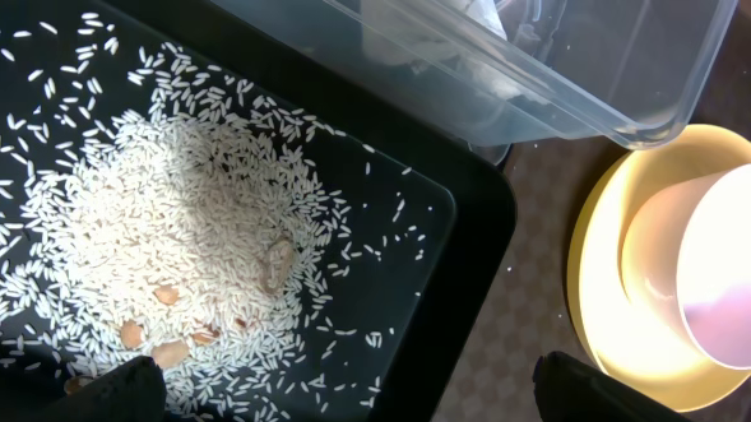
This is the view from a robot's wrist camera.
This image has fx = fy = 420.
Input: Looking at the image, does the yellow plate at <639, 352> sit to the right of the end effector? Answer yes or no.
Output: yes
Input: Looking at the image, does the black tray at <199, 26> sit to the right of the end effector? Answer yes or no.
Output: no
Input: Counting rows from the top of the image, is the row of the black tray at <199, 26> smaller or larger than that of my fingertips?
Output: smaller
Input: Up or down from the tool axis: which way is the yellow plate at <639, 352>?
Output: down
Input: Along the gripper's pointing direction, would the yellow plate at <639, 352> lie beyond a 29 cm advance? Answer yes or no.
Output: no
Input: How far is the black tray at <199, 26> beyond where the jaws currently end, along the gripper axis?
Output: 13.2 cm
